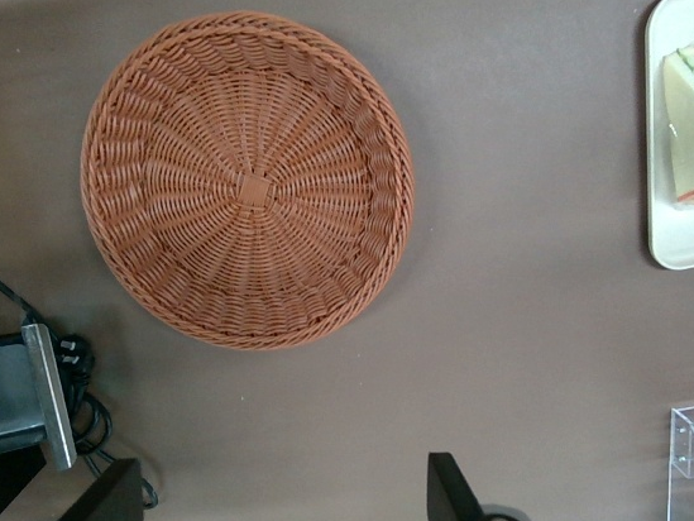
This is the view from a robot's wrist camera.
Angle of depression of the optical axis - 76 degrees
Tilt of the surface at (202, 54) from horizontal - 57 degrees
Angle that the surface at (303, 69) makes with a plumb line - 29 degrees
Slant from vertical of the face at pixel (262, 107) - 90 degrees
